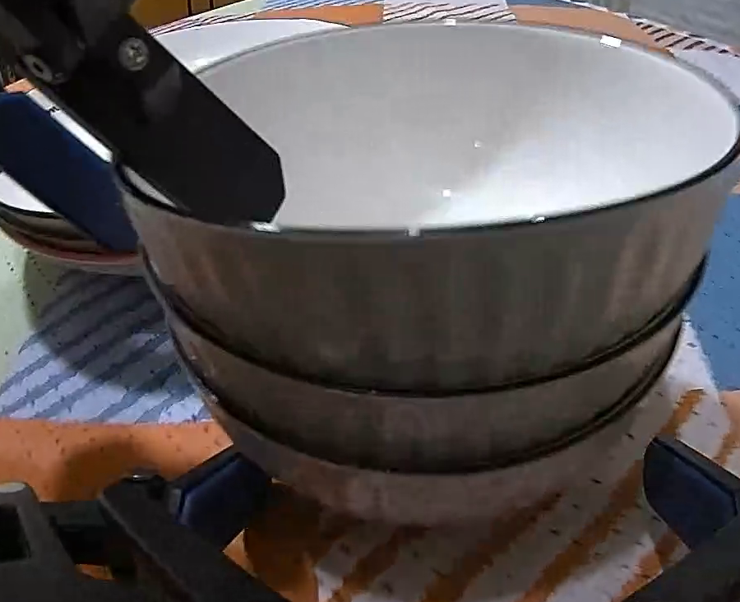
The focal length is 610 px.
sensor-to-spot at pixel (233, 155) distance	0.10 meters
sensor-to-spot at pixel (117, 13) distance	0.08 meters
sensor-to-spot at pixel (577, 590) distance	0.13 meters
sensor-to-spot at pixel (437, 188) distance	0.15 meters
sensor-to-spot at pixel (12, 129) distance	0.13 meters
sensor-to-spot at pixel (694, 121) distance	0.10 meters
the spot at pixel (52, 254) distance from viewpoint	0.19 meters
the spot at pixel (52, 254) to the spot at pixel (694, 121) straight line	0.19 meters
